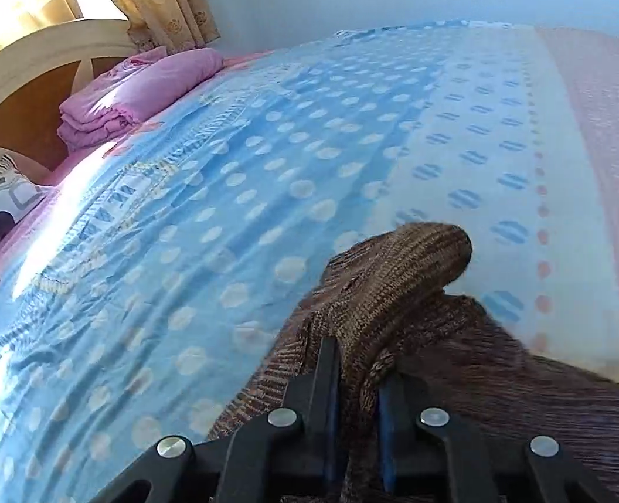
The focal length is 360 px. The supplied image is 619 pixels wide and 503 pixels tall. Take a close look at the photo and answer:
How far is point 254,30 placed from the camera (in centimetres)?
208.5

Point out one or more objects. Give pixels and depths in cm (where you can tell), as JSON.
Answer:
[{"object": "knit", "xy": [402, 272]}, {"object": "sweater", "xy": [554, 431]}, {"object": "blue polka-dot sheet", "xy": [255, 214], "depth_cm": 39.7}]

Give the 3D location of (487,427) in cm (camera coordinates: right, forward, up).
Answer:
(9.1, 15.6, -9.3)

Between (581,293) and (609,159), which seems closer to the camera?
(581,293)

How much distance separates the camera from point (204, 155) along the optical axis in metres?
0.581

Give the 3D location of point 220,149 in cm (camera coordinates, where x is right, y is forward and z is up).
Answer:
(-15.2, 57.7, 17.0)

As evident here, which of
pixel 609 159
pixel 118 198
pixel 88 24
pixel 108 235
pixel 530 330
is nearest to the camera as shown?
pixel 530 330

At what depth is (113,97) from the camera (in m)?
0.987

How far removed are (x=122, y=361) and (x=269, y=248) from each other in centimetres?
18.3

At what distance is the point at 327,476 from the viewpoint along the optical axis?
6.2 cm

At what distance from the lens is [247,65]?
3.885 ft

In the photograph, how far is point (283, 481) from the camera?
63 millimetres

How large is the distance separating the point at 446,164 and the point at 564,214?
0.452 feet

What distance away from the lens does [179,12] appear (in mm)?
1414

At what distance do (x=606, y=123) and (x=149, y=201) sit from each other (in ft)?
2.213

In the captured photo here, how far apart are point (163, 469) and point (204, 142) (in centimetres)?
64.3

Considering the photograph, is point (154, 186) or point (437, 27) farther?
point (437, 27)

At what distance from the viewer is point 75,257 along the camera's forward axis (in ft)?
1.581
